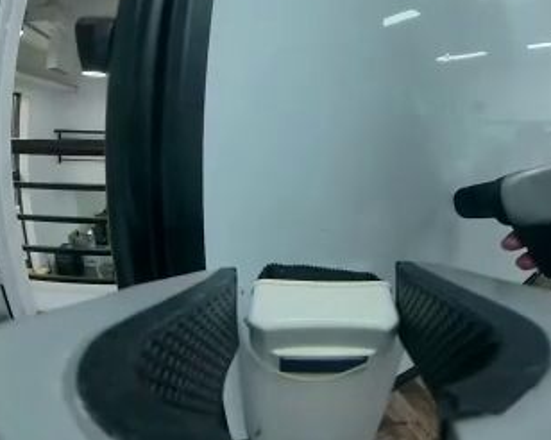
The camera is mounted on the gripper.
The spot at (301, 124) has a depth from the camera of 142 millimeters.
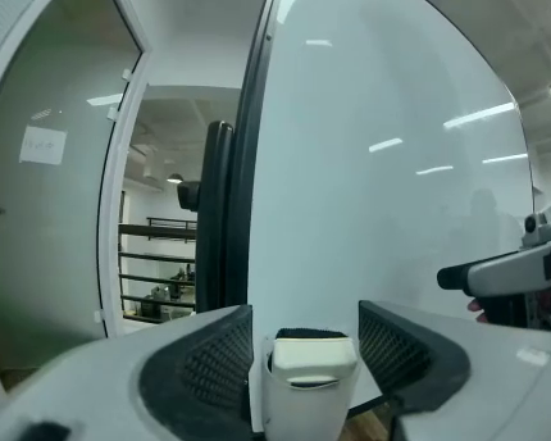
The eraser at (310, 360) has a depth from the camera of 102 millimeters.
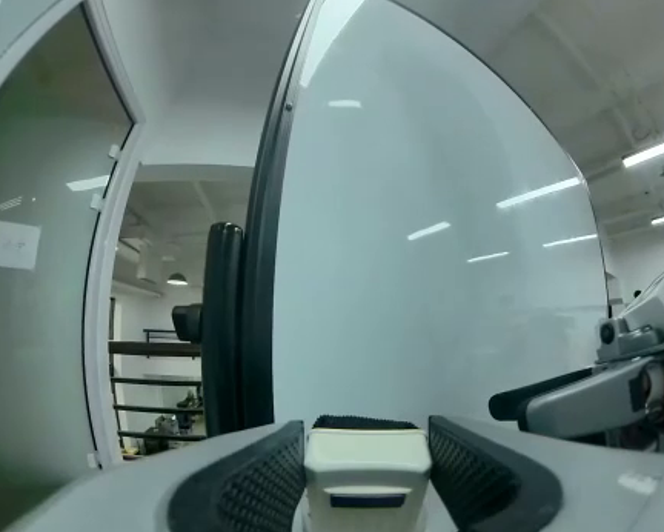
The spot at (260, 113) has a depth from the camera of 1729 millimeters.
